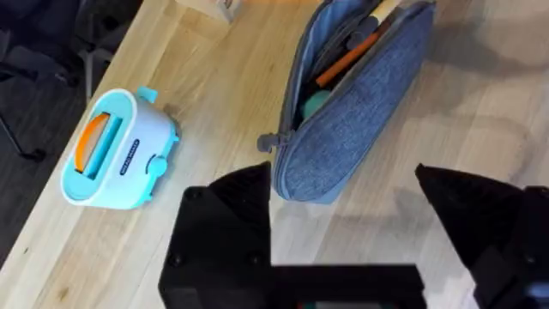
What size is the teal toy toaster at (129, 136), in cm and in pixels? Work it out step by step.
Real span ≈ 14.8 cm
Edges: (97, 206), (151, 89)
Span in pixels = √((151 - 97)² + (206 - 89)²) = 129 px
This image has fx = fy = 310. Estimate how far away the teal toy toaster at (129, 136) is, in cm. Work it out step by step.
Distance from the camera = focal length · real span / span in pixels = 310 · 14.8 / 129 = 35.6 cm
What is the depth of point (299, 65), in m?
0.294
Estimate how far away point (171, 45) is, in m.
0.473
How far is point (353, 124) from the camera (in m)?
0.293
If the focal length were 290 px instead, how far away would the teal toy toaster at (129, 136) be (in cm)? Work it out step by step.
Distance from the camera = focal length · real span / span in pixels = 290 · 14.8 / 129 = 33.3 cm
